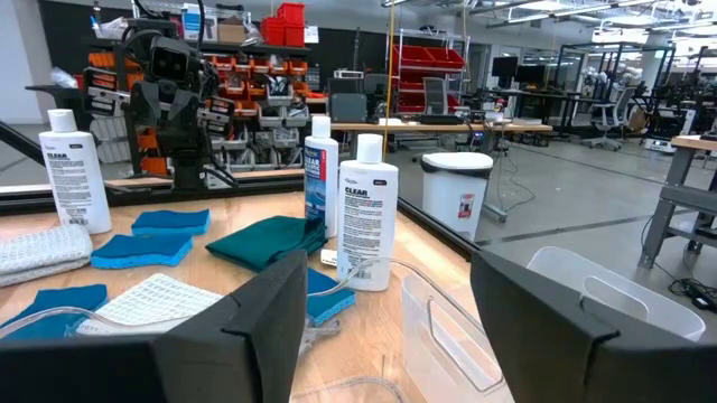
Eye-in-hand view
[request] is the dark teal cloth at [254, 246] left of the jaws
(yes/no)
[reply] yes
[request] From the tips of the fingers, how far forward along the approach axis is the dark teal cloth at [254, 246] (inches)? No need to be exact. Spell it out.
[reply] thirteen inches
